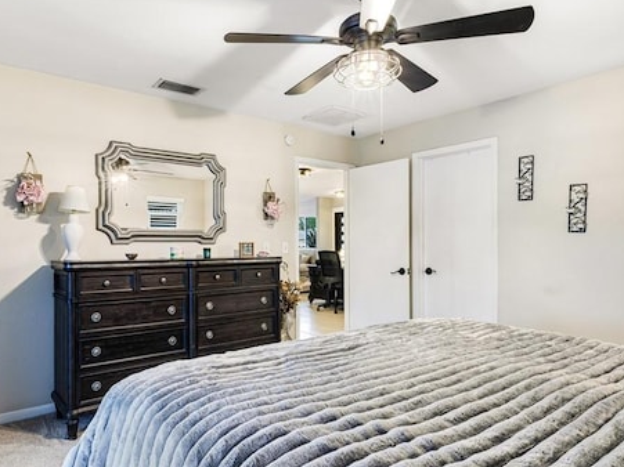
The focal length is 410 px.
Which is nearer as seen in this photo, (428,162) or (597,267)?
(597,267)

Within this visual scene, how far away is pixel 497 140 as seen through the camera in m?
3.75

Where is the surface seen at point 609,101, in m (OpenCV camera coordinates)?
(2.10, -0.93, 3.19)

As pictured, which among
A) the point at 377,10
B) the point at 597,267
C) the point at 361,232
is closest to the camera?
the point at 377,10

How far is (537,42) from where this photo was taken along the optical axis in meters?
2.73

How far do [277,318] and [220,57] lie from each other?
2002mm

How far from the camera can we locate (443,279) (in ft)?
13.5

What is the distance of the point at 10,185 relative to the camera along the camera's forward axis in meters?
2.71

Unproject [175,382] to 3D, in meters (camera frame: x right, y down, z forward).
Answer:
(-0.42, 0.45, 1.21)

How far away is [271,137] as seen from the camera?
4165 mm

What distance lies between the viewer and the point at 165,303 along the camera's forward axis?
2.82 metres

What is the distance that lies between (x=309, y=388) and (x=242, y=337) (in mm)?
2117

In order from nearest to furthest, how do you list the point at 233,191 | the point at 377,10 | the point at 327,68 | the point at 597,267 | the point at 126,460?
1. the point at 126,460
2. the point at 377,10
3. the point at 327,68
4. the point at 597,267
5. the point at 233,191

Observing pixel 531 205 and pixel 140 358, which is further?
pixel 531 205

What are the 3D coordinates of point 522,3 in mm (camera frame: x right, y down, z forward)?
(1068, -1176, 2297)

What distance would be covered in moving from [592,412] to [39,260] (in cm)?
317

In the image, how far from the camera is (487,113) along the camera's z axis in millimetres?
3817

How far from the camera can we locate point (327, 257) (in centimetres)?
787

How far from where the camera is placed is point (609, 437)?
92 cm

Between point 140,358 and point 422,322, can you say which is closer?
point 422,322

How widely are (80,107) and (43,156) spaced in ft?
1.56

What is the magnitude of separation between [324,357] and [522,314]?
2.61 m

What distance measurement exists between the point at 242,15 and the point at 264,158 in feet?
6.17
